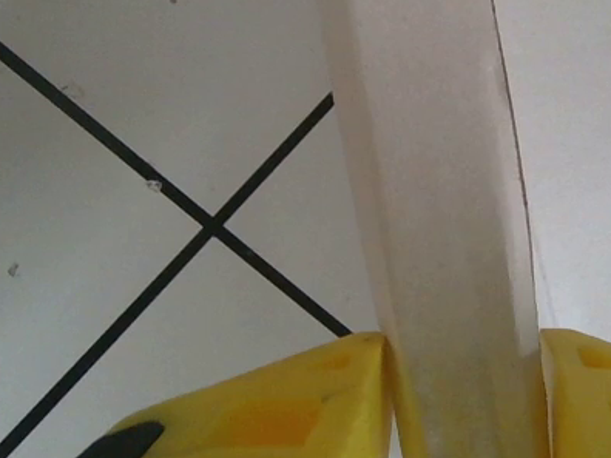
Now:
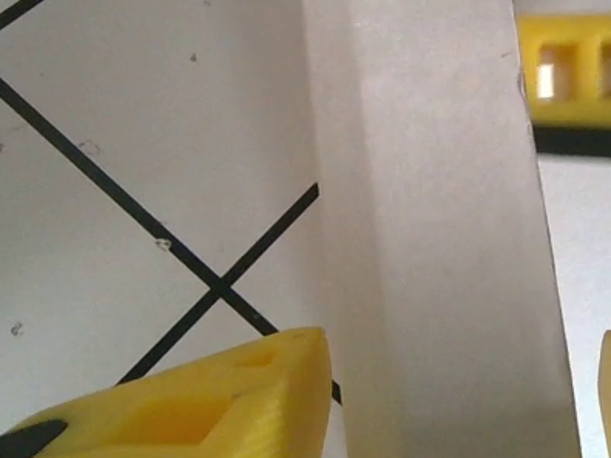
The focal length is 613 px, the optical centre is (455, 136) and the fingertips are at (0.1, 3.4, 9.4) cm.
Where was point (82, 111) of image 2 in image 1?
[63, 54]
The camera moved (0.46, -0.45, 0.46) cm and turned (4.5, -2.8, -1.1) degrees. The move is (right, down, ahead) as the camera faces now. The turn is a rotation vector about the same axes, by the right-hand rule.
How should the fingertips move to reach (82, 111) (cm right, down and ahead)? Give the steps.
Match in image 1: (63, 54)
Lens distortion: small
Corrected for the turn = (63, 54) rotated by (-4.5, 2.8, 1.1) degrees = (108, 97)
Disparity in x = 108 - 82 = 26 px
Pixels from centre = 108 - 455 = -347 px
Depth = (focal length * move right - pixels from centre * move ahead) / disparity = (613 * 0.46 - (-347) * 0.46) / 26 = (281.98 - (-159.62)) / 26 = 441.6 / 26 = 17.0 cm
Right of the camera ≈ -10.5 cm
Down from the camera ≈ -0.7 cm
From the fingertips = (right, down, depth) - fingertips = (-10.5, -0.7, 17.0) - (0.1, 3.4, 9.4) = (-10.6, -4.1, 7.6) cm
Between the fingers? no
